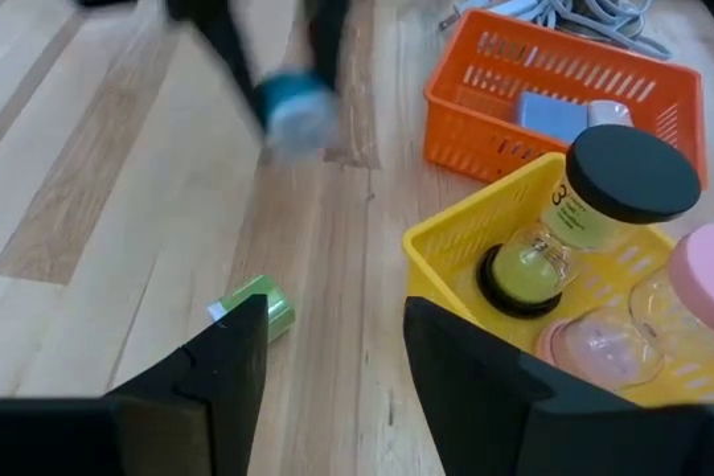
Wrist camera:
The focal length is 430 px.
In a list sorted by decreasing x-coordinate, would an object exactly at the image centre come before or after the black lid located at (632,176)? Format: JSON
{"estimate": "after"}
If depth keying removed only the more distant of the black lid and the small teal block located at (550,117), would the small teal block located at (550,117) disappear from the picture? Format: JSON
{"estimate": "yes"}
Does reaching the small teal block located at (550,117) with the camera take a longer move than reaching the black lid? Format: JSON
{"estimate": "yes"}
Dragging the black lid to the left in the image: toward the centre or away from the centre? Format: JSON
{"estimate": "toward the centre"}
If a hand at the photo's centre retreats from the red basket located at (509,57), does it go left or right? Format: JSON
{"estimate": "left"}
